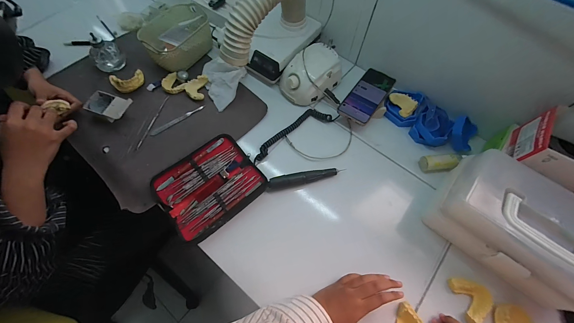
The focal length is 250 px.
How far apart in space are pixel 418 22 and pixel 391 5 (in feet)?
0.24

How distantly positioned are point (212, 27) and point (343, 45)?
36.5cm

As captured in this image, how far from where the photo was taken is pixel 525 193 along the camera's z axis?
39.2cm

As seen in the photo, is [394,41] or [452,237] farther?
[394,41]

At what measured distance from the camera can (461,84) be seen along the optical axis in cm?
59.9

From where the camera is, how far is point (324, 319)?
0.38m

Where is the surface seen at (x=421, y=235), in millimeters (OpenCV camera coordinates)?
(277, 153, 512)

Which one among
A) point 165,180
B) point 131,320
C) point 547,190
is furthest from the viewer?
point 131,320

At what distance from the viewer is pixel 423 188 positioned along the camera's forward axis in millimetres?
540

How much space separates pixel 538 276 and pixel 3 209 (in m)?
0.86

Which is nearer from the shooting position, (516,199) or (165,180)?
(516,199)

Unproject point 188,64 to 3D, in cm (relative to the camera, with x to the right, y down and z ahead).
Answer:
(-25.3, -25.0, 63.7)

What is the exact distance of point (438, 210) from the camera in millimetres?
443

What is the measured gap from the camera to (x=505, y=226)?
14.65 inches

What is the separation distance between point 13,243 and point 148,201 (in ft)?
0.69

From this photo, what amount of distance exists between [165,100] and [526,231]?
0.75 m

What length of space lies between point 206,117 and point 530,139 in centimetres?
63.7

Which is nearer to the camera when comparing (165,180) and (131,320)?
(165,180)

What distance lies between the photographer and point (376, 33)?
1.932 feet

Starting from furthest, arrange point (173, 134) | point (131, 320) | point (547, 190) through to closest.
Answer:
point (131, 320) → point (173, 134) → point (547, 190)

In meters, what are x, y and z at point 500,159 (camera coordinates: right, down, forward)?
(0.358, -0.004, 0.416)

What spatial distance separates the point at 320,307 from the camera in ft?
1.28

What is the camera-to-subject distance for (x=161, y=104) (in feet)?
1.98
